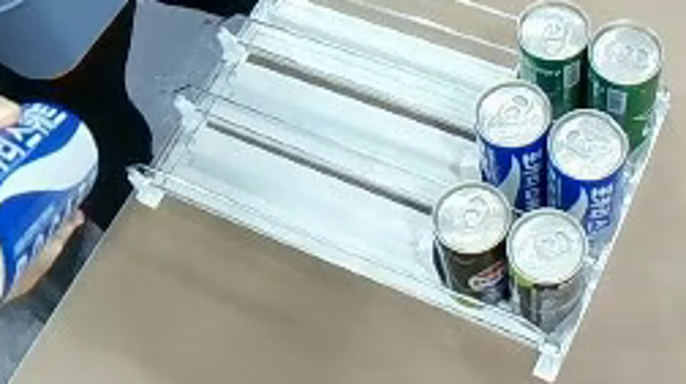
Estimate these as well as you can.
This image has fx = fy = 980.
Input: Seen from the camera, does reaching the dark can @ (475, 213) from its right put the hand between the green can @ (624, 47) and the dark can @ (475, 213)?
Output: Yes.
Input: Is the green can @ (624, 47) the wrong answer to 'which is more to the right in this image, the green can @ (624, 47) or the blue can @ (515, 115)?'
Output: No.
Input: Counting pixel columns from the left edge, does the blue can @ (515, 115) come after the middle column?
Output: Yes.
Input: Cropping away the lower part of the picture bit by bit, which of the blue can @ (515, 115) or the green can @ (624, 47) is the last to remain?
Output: The green can.
